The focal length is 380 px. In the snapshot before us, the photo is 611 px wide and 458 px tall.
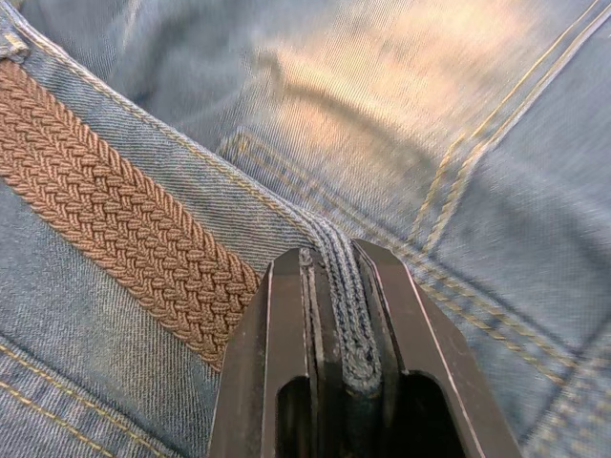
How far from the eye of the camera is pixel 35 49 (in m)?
0.138

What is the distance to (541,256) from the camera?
10.8cm

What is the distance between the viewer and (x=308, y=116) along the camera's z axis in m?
0.145

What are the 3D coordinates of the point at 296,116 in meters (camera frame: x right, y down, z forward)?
(-0.003, -0.042, 0.146)

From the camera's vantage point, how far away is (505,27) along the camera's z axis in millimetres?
164

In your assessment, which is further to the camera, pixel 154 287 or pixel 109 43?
pixel 109 43

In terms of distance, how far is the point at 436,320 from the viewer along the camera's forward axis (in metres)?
0.064

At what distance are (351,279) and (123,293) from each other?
67mm

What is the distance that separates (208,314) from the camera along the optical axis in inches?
3.80

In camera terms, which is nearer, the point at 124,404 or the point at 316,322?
the point at 316,322

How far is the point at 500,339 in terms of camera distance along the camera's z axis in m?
0.095

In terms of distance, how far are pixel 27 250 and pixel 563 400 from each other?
152 millimetres

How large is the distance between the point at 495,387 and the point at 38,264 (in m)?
0.128

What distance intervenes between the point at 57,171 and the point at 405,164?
0.112 metres

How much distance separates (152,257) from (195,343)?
0.027 meters

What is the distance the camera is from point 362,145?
135 millimetres

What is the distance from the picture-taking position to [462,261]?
0.108 m

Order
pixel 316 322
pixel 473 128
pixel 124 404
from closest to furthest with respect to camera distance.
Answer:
pixel 316 322, pixel 124 404, pixel 473 128

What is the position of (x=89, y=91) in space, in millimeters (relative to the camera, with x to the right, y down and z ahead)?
(-74, -46, 128)

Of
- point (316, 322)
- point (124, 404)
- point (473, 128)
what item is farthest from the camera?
point (473, 128)

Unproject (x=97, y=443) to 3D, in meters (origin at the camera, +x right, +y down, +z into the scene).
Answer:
(-0.050, 0.053, 0.090)

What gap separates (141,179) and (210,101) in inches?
1.62

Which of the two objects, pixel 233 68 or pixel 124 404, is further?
pixel 233 68
